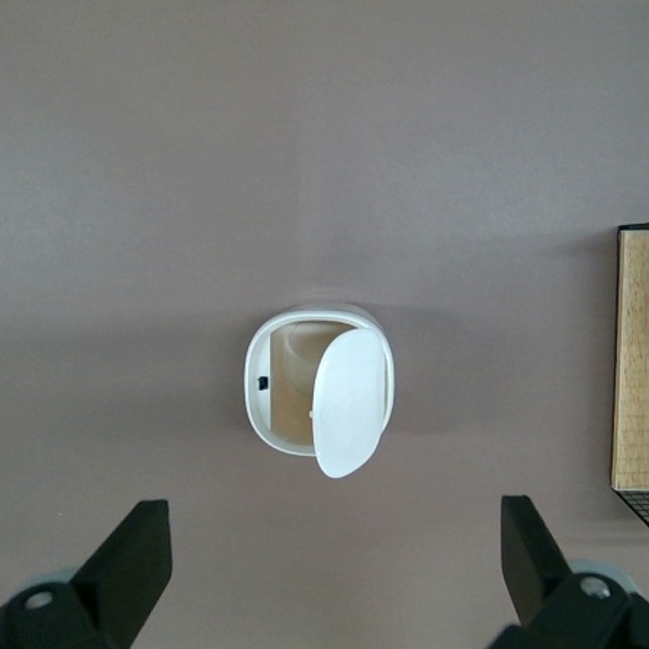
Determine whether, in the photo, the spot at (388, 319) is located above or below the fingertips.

above

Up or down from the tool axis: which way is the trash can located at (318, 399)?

down

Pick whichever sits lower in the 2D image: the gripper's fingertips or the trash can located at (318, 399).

the gripper's fingertips

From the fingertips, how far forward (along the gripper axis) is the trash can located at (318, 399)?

about 26 cm

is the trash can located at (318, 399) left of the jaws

yes

